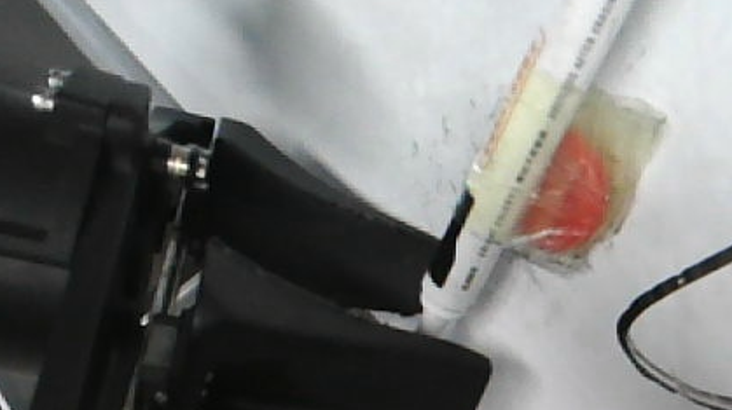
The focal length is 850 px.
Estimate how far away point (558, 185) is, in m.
0.199
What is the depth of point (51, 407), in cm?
14.4
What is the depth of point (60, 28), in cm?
39.1
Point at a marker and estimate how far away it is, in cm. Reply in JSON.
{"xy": [561, 63], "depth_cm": 19.0}
